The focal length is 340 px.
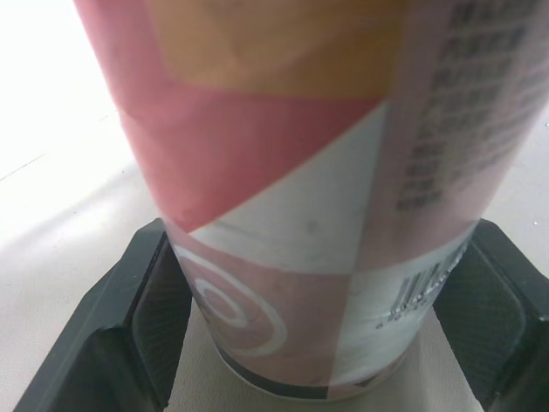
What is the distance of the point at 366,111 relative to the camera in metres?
0.042

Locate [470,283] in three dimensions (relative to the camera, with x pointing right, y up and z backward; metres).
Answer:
(0.038, -0.015, -0.065)

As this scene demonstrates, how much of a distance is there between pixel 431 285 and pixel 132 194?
0.118 metres

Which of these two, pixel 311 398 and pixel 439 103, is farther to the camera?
pixel 311 398

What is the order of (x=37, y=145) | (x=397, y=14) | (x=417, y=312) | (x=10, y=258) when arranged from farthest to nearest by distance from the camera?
(x=37, y=145), (x=10, y=258), (x=417, y=312), (x=397, y=14)

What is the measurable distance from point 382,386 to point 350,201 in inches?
2.06

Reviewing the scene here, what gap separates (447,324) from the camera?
7.1cm

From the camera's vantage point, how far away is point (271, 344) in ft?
0.206

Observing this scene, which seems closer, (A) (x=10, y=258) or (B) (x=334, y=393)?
(B) (x=334, y=393)

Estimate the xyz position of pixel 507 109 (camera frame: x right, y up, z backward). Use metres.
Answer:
(0.032, 0.013, -0.047)

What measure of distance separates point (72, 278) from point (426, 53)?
0.384 feet

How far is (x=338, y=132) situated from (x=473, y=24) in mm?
19

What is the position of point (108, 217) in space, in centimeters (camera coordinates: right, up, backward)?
(-6.3, -0.4, -13.0)

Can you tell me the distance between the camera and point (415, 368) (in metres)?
0.080

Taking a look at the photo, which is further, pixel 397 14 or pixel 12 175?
pixel 12 175

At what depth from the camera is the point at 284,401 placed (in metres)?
0.075

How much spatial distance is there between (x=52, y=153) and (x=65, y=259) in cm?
7.3

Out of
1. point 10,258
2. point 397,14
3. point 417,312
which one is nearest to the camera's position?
point 397,14

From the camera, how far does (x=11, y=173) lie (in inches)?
6.04

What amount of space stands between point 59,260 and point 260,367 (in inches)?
3.36

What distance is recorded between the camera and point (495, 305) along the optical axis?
60 mm

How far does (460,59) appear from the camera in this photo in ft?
0.130

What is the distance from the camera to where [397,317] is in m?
0.061
